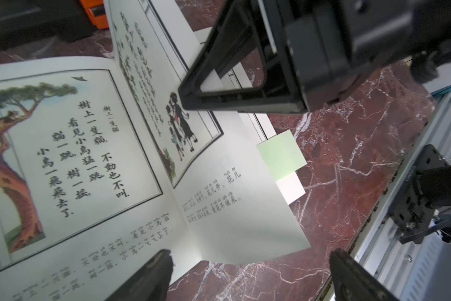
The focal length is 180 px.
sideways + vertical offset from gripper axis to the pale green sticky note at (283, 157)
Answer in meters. Right by 0.052 m / down by 0.038 m
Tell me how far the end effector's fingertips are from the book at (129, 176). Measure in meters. ~0.181 m
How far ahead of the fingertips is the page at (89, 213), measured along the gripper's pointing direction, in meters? ~0.078 m
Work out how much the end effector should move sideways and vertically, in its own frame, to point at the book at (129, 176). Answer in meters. Left by 0.141 m / down by 0.024 m
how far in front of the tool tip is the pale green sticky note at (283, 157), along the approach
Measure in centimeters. ~18.2 cm
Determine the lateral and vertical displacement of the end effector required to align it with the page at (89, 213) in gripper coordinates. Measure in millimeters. Left by 170 mm / down by 46 mm
